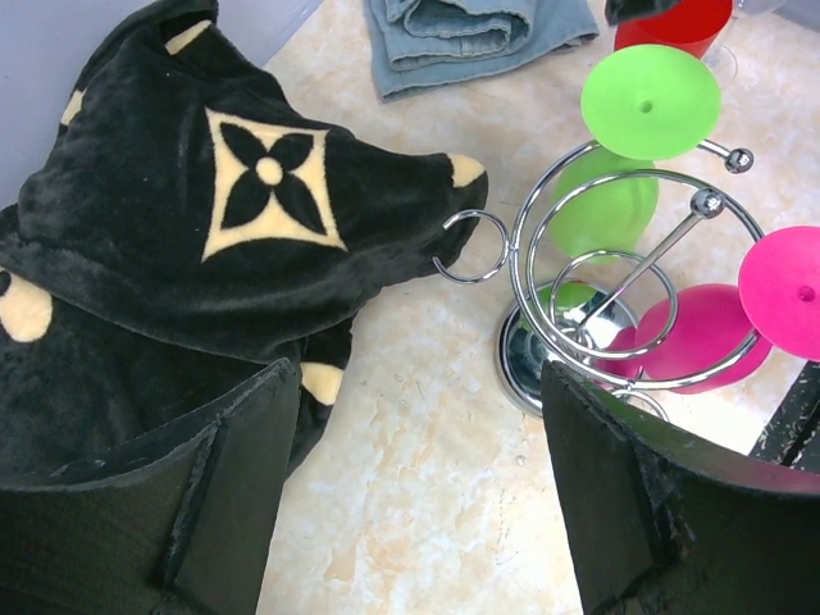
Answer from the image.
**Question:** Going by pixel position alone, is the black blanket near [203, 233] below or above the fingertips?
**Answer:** Above.

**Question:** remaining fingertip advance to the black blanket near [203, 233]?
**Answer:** 19.4cm.

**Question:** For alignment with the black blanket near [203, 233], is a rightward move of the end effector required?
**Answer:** No.

